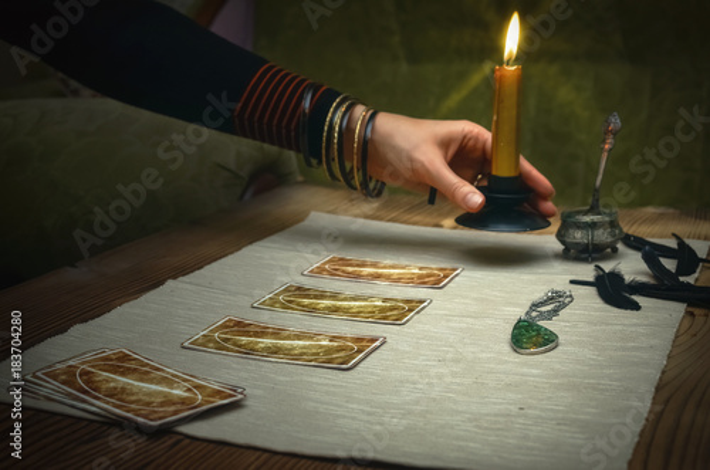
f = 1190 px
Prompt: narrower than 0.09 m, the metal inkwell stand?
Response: Yes

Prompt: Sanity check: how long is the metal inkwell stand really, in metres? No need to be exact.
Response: I'd guess 0.12 m.

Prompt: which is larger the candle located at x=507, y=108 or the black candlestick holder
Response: Probably the candle.

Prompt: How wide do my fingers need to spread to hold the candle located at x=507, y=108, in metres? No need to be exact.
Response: I'd say 0.02 m.

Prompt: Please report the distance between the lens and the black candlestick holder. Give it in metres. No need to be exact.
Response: Its depth is about 1.01 m.

